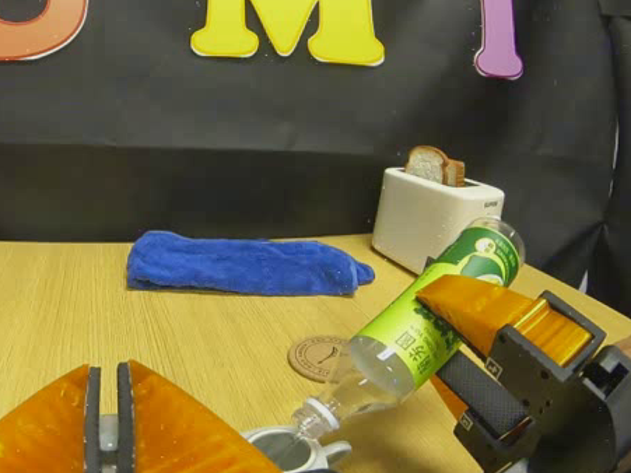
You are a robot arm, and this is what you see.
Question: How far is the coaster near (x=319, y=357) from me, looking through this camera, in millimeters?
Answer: ~471 millimeters

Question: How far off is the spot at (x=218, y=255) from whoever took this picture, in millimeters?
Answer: ~627 millimeters

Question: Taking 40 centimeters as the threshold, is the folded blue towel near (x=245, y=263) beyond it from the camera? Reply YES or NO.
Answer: YES

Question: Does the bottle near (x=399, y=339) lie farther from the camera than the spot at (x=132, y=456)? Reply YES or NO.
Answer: YES

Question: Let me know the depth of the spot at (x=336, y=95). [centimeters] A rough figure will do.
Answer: ~74 centimeters

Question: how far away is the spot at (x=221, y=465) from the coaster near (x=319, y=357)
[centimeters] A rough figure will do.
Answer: ~39 centimeters

